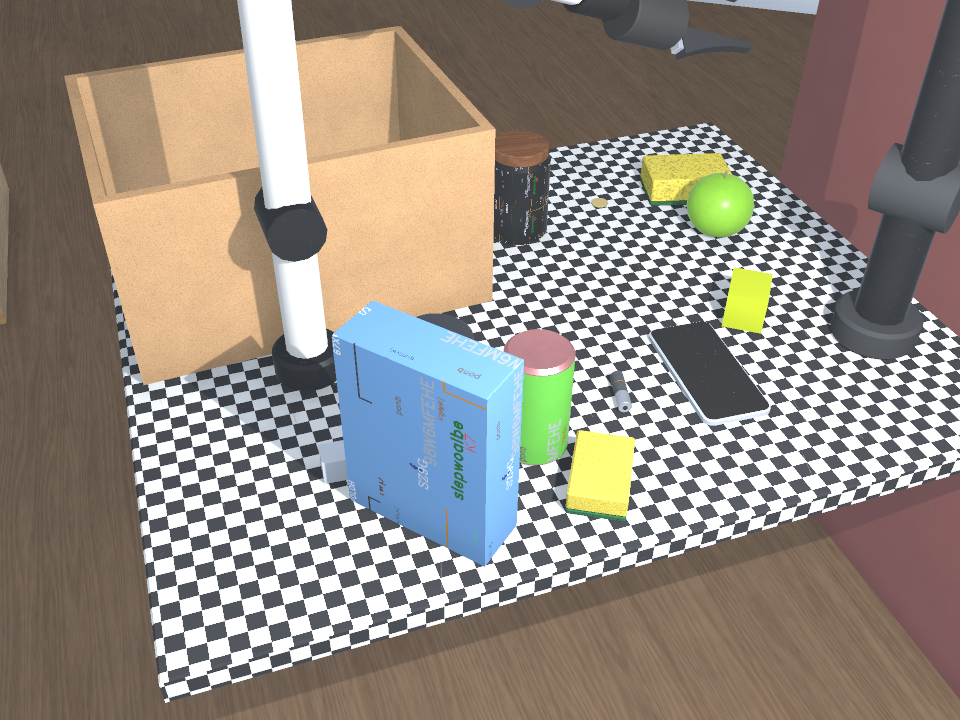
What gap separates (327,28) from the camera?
11.470 feet

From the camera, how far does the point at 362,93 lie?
1264 mm

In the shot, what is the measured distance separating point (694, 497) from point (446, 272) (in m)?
0.378

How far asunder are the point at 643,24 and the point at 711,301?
0.385 metres

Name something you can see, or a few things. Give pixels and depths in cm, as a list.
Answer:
- sponge [600,476]: 91.6 cm
- block [747,300]: 110.4 cm

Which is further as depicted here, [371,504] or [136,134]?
[136,134]

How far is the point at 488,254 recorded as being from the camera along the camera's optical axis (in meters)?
1.126

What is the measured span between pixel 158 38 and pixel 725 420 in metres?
3.000

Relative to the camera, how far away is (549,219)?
4.293 ft

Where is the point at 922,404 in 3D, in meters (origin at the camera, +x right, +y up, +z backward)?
(0.460, -0.046, -1.035)

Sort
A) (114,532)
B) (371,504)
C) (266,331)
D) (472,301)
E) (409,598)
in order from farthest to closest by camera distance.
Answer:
(114,532)
(472,301)
(266,331)
(371,504)
(409,598)

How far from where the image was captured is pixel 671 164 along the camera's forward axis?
134.5 centimetres

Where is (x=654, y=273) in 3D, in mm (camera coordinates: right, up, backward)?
(213, 106, -1215)

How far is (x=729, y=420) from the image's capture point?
3.306ft

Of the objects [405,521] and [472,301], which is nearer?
[405,521]

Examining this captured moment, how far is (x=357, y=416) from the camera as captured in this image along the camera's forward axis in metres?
0.846

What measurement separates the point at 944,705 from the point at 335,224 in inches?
45.98

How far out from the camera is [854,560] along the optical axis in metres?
1.685
